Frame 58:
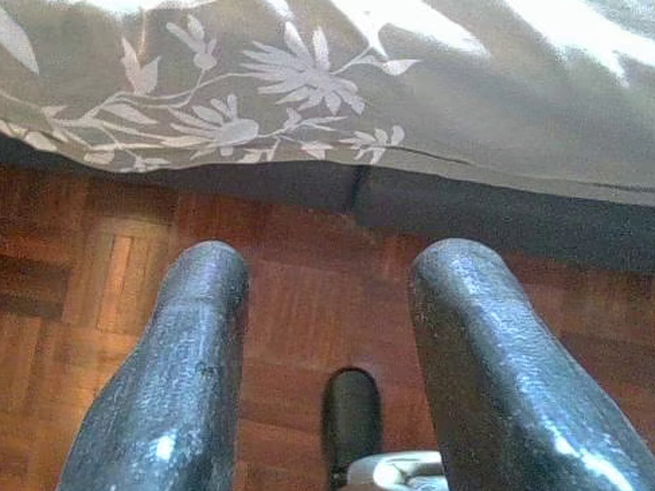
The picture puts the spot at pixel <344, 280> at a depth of 726 millimetres.
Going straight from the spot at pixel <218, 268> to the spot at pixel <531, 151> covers 337 millimetres.
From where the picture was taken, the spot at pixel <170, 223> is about 744 millimetres away.
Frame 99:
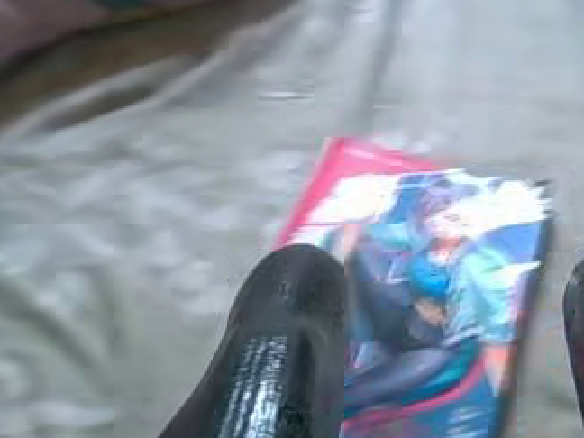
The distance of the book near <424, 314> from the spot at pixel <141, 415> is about 155 millimetres.
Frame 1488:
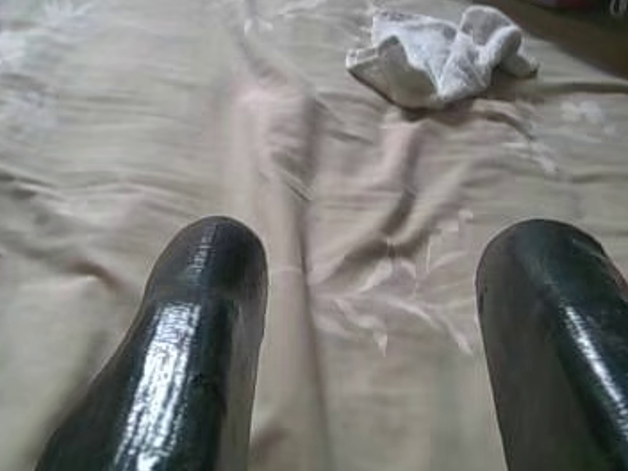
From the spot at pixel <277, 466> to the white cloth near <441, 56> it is 452 millimetres.
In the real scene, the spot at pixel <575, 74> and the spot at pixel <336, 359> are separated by 455 millimetres, point to point.
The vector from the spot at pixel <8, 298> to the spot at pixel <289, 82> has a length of 322 millimetres.
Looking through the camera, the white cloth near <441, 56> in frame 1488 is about 681 millimetres away.
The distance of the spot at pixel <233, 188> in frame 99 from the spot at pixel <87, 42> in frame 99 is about 172 millimetres.
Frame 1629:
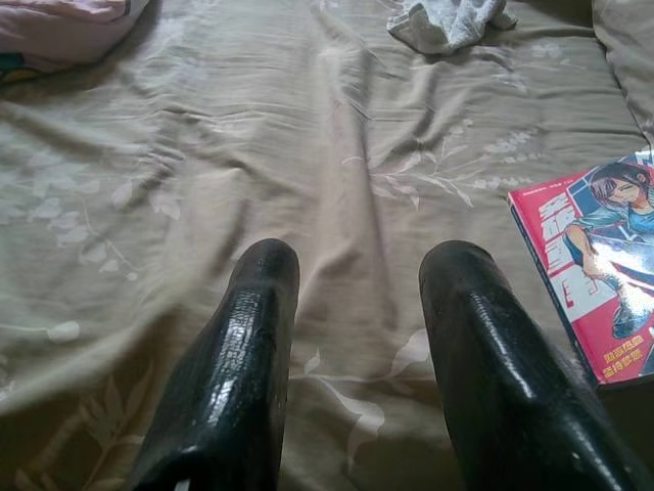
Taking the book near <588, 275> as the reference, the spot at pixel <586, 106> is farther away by 184 millimetres.
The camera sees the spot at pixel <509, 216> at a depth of 406 millimetres.
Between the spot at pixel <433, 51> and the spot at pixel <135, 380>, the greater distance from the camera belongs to the spot at pixel <433, 51>.
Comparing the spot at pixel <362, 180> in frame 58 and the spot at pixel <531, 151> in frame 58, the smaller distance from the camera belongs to the spot at pixel <531, 151> in frame 58.
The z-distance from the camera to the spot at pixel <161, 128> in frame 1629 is 453 millimetres.
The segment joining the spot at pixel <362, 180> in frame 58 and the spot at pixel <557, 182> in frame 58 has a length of 163 millimetres.
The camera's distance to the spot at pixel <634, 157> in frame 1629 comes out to 374 millimetres.
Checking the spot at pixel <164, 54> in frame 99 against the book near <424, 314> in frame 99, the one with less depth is the book near <424, 314> in frame 99.
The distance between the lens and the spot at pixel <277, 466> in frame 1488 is 363 millimetres.
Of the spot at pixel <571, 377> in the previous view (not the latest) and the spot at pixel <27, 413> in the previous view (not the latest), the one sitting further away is the spot at pixel <27, 413> in the previous view (not the latest).
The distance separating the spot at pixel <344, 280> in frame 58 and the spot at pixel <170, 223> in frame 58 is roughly 256 millimetres.
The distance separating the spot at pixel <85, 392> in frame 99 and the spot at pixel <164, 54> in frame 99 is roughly 253 millimetres.
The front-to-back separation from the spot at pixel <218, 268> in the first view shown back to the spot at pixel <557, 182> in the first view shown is 336 millimetres.
